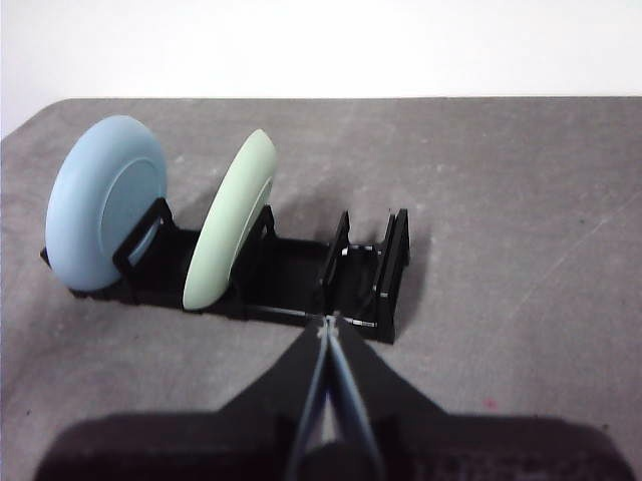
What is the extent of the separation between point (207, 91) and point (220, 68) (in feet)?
0.21

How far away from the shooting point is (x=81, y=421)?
444mm

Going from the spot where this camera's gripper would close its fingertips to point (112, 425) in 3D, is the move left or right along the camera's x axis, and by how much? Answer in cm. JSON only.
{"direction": "left", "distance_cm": 2.6}

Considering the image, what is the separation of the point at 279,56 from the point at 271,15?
0.229 feet

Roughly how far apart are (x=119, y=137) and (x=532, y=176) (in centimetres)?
50.2

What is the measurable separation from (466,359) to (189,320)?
304 mm

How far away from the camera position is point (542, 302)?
1.530 feet

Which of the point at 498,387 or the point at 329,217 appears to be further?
the point at 329,217

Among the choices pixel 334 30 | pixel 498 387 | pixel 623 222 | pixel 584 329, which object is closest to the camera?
pixel 498 387

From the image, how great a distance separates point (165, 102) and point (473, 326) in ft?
2.47

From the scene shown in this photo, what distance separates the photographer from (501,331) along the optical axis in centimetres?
45.0

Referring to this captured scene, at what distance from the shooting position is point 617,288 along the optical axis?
465 mm

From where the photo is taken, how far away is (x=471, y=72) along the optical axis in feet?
2.44

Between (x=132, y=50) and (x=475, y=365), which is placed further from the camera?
(x=132, y=50)

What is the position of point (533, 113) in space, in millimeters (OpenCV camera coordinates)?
(315, -194, 702)

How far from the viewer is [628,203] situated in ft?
1.78

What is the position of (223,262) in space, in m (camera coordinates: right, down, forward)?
(-0.095, 0.021, 0.407)

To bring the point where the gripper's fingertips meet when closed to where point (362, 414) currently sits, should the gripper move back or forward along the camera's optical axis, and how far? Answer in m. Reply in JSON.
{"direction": "back", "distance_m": 0.054}

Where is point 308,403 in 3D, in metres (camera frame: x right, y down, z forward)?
(-0.004, 0.031, 0.086)

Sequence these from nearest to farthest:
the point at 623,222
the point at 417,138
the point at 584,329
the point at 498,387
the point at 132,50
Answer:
1. the point at 498,387
2. the point at 584,329
3. the point at 623,222
4. the point at 417,138
5. the point at 132,50

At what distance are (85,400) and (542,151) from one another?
2.094 feet

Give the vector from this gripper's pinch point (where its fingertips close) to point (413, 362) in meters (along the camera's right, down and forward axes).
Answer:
(0.083, 0.094, 0.307)

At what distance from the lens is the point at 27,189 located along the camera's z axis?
2.472 ft

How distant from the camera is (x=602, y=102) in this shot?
69.7 centimetres

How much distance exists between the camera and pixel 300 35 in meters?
0.77

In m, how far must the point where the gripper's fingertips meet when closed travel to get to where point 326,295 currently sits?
0.33

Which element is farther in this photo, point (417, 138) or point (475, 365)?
point (417, 138)
